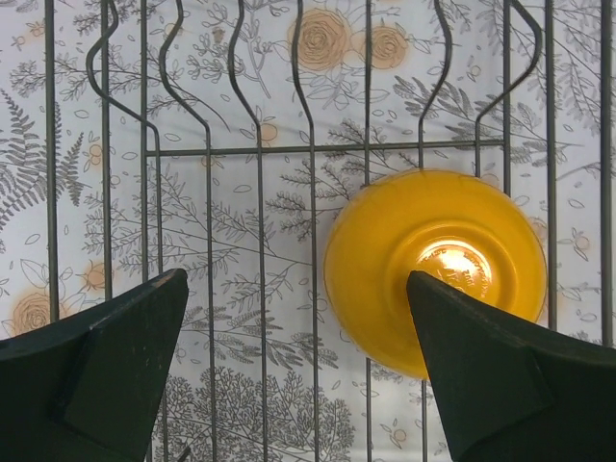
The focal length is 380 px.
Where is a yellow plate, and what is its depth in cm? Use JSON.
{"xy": [444, 223], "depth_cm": 14.9}
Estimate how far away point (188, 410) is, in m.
0.25
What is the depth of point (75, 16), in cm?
25.2
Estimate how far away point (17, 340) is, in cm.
8.1
